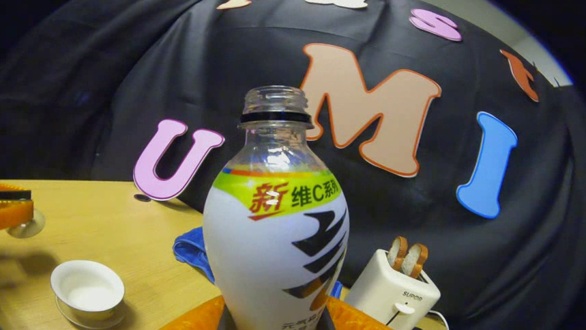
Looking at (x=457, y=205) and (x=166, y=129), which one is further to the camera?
(x=166, y=129)

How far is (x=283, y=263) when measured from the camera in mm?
62

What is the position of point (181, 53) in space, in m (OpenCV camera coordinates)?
(-0.466, -0.588, 0.768)

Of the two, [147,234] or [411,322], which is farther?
[147,234]

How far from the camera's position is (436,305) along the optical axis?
447mm

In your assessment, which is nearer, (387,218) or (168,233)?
(168,233)

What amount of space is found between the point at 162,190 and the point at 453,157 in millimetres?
911

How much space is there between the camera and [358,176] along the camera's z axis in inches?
22.10

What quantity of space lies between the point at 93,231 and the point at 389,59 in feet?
2.991

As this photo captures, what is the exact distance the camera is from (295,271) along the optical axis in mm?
63

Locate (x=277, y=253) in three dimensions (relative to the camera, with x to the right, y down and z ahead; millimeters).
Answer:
(-5, 30, 62)

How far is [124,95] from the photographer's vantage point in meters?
0.779

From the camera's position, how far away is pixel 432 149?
528mm

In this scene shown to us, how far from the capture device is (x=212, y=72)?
0.723m

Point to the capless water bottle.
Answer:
(276, 236)

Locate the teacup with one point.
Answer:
(86,287)

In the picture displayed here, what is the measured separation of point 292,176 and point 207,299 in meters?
0.346

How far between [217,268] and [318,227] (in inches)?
1.75

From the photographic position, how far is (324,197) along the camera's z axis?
2.87 inches
